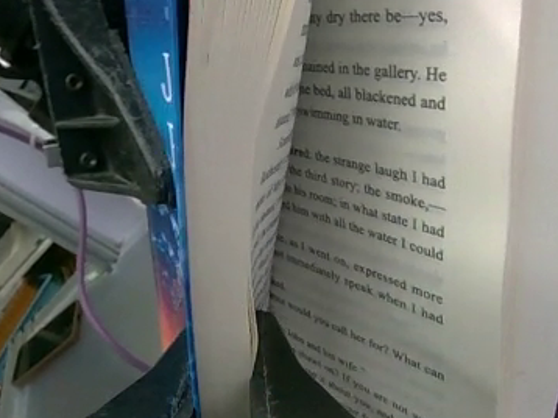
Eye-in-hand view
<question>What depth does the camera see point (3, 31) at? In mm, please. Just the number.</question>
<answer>304</answer>
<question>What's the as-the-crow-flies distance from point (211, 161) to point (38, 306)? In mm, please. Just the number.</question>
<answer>2319</answer>
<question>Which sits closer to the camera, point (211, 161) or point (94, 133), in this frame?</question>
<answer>point (211, 161)</answer>
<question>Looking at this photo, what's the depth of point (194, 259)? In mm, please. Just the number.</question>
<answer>94</answer>
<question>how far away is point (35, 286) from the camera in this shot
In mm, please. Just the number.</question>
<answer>2263</answer>
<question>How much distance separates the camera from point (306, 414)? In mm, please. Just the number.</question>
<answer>84</answer>
